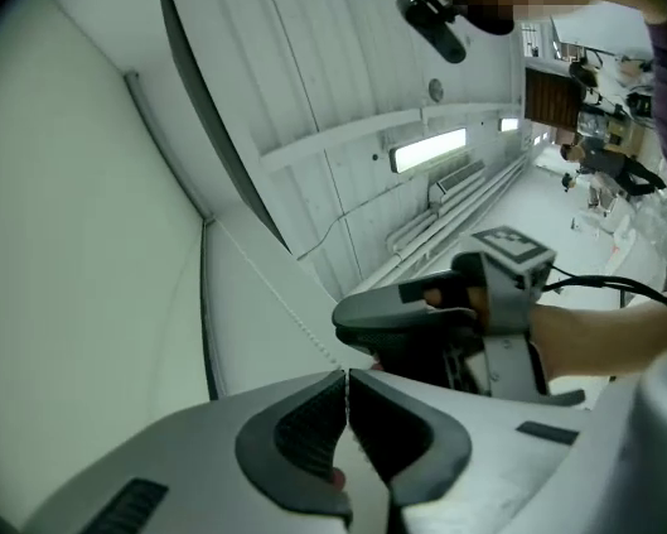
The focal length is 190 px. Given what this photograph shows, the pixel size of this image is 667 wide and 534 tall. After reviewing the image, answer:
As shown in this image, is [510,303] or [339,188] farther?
[339,188]

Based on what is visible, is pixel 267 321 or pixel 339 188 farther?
pixel 339 188

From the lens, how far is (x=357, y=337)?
0.157 meters

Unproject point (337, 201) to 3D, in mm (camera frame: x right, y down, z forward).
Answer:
(29, -567, 1603)

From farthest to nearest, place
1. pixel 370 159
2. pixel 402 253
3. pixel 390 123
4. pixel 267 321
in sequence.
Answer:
pixel 402 253, pixel 370 159, pixel 390 123, pixel 267 321

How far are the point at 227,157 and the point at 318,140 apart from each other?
1.825ft

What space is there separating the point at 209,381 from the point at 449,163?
296.6cm

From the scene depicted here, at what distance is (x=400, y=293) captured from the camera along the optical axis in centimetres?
13.6

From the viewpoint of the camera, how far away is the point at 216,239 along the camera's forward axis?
0.659 meters

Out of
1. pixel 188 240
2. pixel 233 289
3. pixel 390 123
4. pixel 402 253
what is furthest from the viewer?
pixel 402 253

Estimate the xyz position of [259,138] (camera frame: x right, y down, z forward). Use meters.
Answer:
(-0.472, -0.808, 1.047)

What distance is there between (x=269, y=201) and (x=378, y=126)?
976mm

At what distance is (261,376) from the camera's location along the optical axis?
24.3 centimetres

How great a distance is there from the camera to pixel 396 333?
139 millimetres

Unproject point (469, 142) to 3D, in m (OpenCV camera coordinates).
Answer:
(1.891, -1.822, 2.076)

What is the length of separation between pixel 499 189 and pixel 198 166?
405.8 centimetres

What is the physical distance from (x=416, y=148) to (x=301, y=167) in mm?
937

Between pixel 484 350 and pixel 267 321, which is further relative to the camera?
pixel 267 321

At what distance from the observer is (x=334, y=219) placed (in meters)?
1.675

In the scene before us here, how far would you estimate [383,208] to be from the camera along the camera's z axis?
1946 mm

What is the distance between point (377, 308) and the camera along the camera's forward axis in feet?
0.456

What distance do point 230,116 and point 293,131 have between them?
0.461 meters

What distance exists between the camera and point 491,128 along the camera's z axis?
2.193 meters
